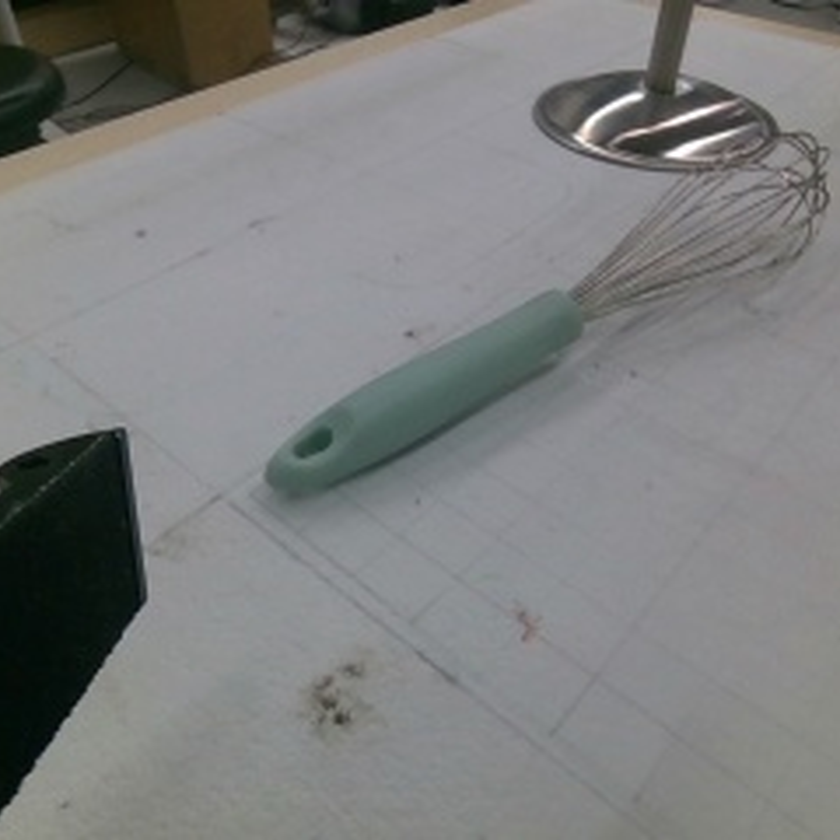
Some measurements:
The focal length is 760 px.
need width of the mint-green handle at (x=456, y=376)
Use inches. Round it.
1
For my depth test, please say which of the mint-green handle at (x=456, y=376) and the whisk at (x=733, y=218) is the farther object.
whisk
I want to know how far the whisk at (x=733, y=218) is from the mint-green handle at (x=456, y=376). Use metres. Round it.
0.21
